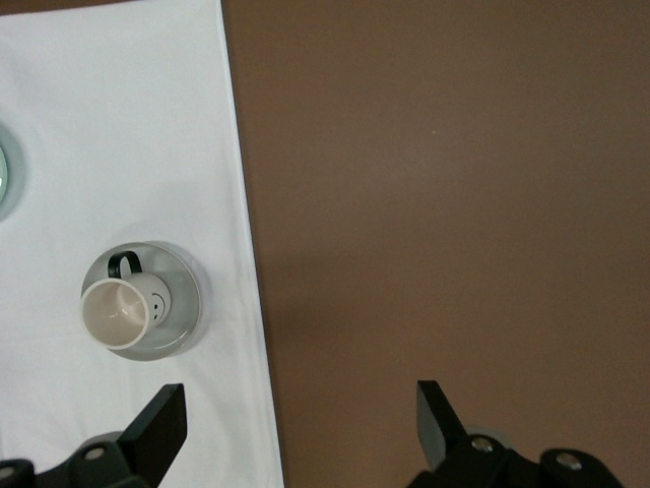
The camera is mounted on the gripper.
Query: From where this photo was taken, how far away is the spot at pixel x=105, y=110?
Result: 582 millimeters
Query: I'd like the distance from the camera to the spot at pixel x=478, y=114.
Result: 563 millimeters
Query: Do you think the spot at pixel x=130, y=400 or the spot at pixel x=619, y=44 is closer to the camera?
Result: the spot at pixel x=619, y=44
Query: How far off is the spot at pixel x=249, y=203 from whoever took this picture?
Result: 588 millimeters
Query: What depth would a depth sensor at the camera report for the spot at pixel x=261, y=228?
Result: 592 millimeters
